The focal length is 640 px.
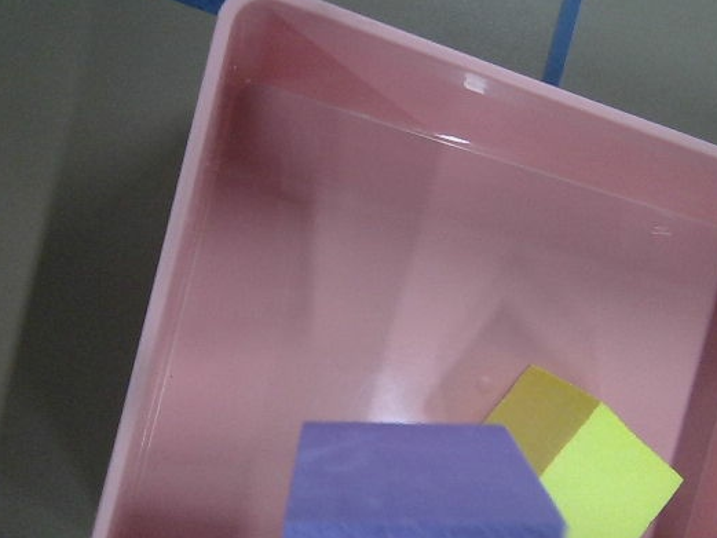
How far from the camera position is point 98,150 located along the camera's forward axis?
0.27 meters

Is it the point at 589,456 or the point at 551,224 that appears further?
the point at 551,224

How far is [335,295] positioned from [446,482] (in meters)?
0.16

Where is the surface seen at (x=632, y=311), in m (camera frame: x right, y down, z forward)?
(0.146, 0.023, 0.335)

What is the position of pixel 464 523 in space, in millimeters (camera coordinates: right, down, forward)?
(22, 53, 132)

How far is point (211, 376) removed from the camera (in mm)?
288

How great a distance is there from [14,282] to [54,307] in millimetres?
18

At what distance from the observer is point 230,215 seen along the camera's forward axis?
28.1cm

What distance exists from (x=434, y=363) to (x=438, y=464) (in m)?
0.16

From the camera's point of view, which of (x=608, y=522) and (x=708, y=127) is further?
(x=708, y=127)

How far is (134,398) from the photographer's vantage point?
192 mm

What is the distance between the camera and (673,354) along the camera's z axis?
34.4 centimetres

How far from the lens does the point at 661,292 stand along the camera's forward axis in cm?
33.8

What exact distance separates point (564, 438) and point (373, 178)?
0.14 meters

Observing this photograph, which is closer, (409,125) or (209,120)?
(209,120)

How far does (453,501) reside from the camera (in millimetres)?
140

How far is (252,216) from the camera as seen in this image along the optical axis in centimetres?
28.3

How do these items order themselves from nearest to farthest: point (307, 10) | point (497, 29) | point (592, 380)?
point (307, 10), point (497, 29), point (592, 380)

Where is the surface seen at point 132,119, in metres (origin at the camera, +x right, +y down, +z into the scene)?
(-0.095, -0.063, 0.272)

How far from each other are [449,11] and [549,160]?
0.09m

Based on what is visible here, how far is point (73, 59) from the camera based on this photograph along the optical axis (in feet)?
0.87

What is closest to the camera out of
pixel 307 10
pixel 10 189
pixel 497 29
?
pixel 307 10

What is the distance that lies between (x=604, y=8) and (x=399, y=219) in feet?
0.51
